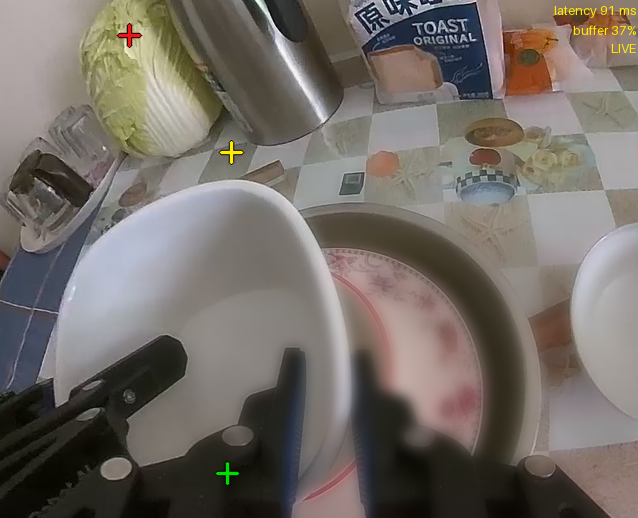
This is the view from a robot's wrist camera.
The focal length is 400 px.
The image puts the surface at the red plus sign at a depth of three hundred twenty-four millimetres.
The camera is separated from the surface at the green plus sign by sixty-eight millimetres.
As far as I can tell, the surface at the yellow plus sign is four hundred forty-three millimetres from the camera.
